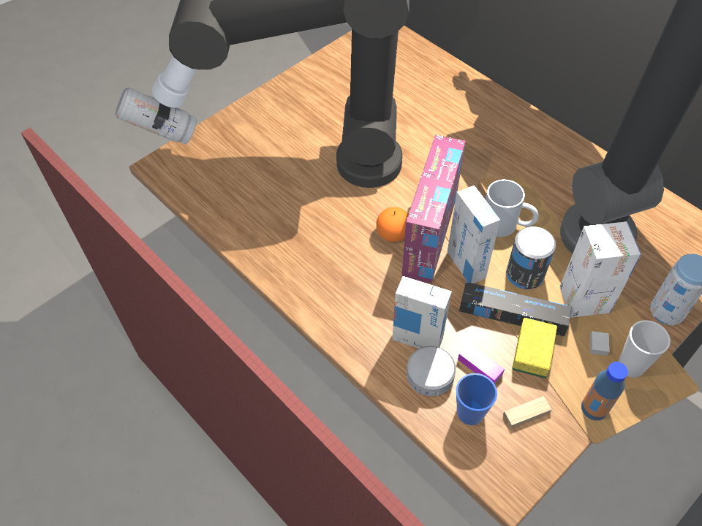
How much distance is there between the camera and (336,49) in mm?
1831

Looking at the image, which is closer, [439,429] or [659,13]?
[439,429]

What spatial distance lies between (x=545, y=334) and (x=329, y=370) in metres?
0.89

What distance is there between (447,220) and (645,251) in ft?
1.31

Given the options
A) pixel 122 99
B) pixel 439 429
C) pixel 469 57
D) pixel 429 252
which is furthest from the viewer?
pixel 469 57

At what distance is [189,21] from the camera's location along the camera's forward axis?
1.29 metres

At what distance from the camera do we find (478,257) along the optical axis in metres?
1.34

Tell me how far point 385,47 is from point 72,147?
1.67 metres

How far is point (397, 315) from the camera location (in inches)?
50.24

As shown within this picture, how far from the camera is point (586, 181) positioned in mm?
1340

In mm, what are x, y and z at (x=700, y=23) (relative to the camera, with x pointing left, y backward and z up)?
(-475, -995, 326)

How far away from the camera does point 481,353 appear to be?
1.31 meters

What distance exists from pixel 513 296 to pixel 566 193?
1.069 feet

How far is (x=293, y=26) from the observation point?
4.236 ft

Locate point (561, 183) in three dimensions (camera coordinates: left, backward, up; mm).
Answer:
(-450, -1565, 170)

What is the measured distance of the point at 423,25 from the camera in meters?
1.96

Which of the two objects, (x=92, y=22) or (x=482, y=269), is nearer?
(x=482, y=269)
